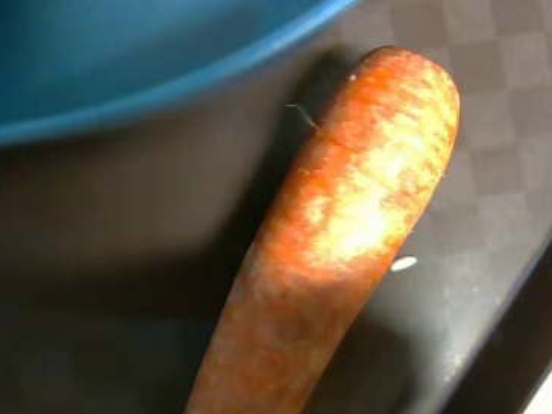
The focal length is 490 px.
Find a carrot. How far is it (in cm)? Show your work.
Pixel: (370, 164)
Opposite edges: (243, 265), (348, 326)
Size in pixels = sqrt((348 - 243)^2 + (326 - 265)^2) = 121 px
Real size ≈ 2.4 cm
Distance = focal length * real size / size in pixels = 490 * 2.4 / 121 = 9.7 cm
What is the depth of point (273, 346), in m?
0.09
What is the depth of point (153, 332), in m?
0.11
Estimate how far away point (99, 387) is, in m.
0.11
